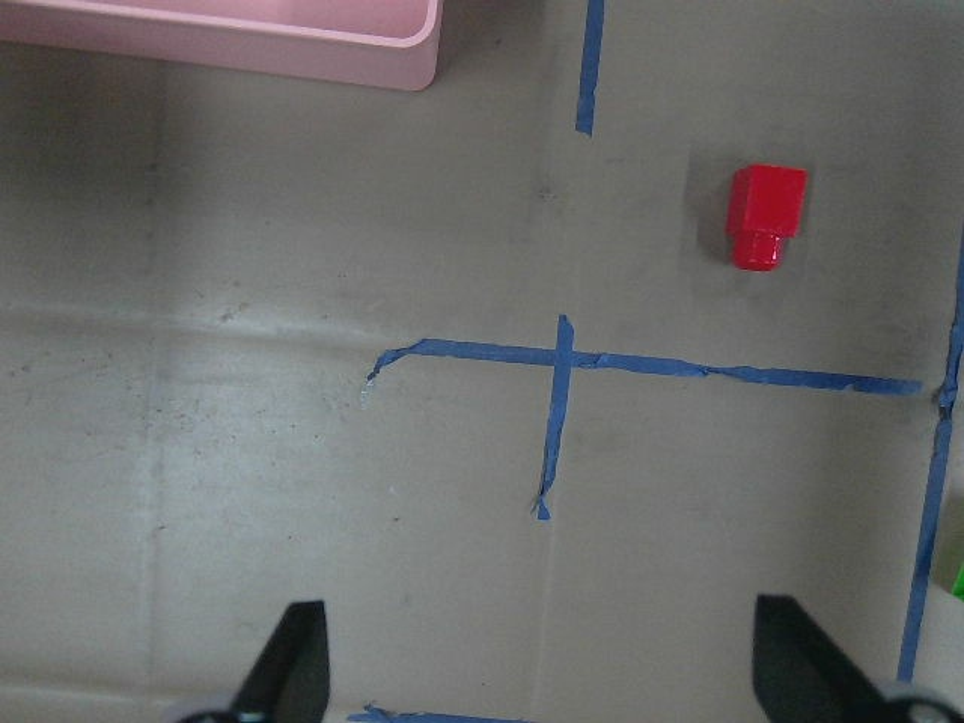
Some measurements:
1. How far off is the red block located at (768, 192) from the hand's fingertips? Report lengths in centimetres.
31.0
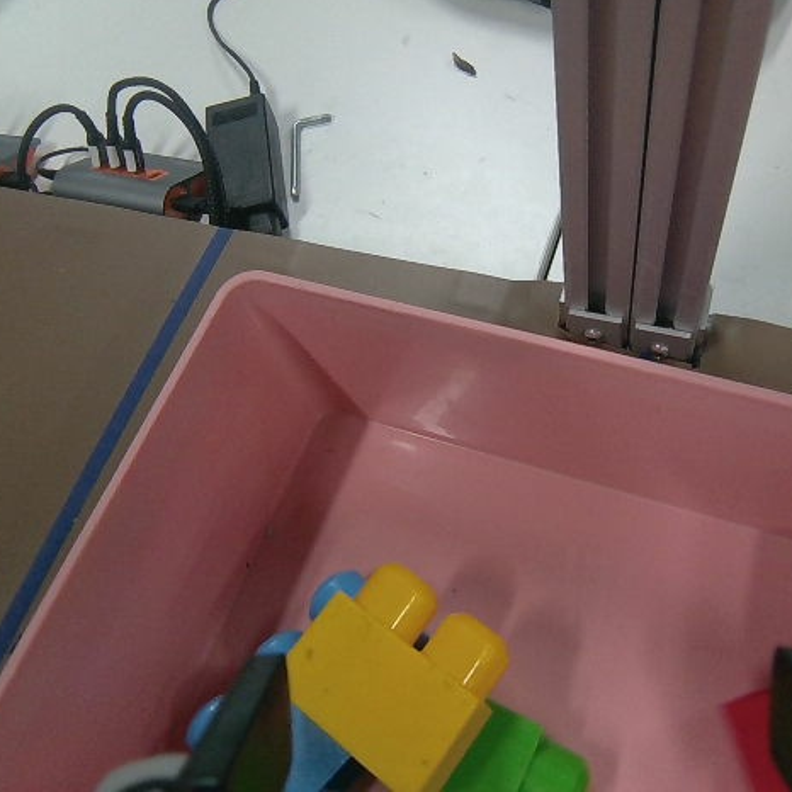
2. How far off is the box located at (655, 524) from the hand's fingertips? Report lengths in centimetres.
18.9
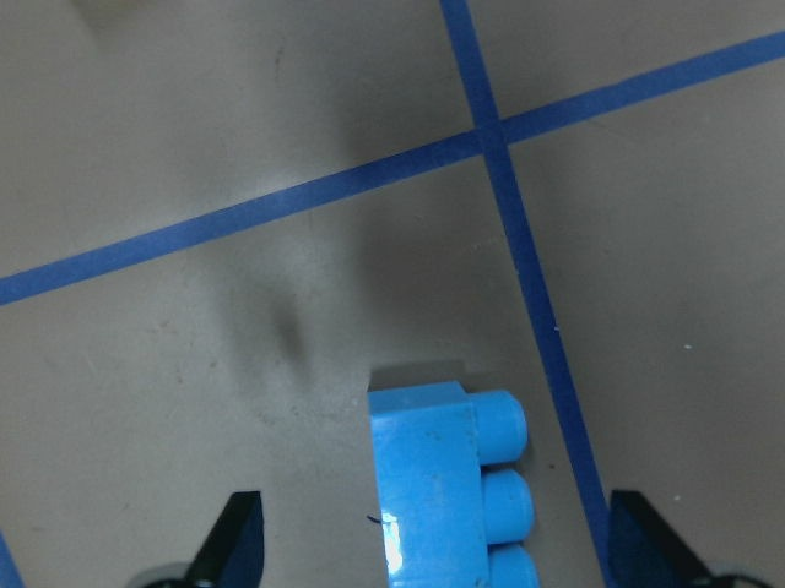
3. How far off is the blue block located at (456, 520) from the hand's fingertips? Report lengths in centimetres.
5.0
